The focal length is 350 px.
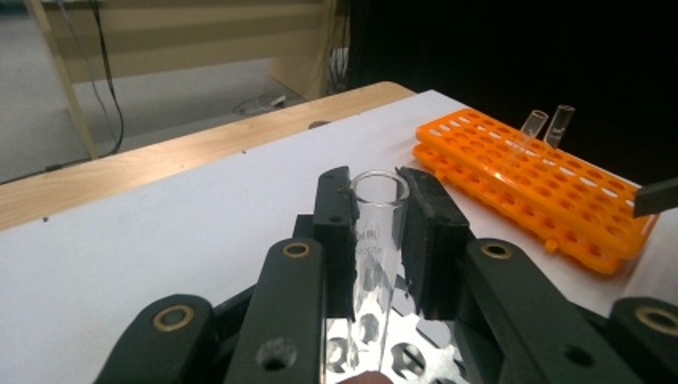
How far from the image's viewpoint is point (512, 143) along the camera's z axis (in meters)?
0.418

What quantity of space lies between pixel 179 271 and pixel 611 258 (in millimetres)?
383

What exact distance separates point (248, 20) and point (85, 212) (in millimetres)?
1422

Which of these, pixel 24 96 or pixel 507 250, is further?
pixel 24 96

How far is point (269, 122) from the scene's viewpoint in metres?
0.525

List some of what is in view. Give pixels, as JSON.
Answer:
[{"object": "clear glass tube", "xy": [370, 264]}]

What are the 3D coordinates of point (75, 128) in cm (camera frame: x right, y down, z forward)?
(-122.3, -29.5, 160.0)

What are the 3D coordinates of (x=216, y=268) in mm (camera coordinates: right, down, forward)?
(-101, 63, 288)

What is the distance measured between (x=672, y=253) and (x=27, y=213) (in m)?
0.658

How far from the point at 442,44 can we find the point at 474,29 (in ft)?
0.444

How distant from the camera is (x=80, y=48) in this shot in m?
1.194

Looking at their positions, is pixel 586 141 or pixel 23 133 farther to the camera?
pixel 23 133

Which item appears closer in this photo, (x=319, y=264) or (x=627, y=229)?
(x=319, y=264)

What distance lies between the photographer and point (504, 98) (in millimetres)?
1130

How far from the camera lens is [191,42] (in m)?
1.415

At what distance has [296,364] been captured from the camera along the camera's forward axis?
0.154 ft

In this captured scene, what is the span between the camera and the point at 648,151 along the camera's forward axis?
0.873 metres

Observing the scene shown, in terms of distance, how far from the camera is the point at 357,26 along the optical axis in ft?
4.533
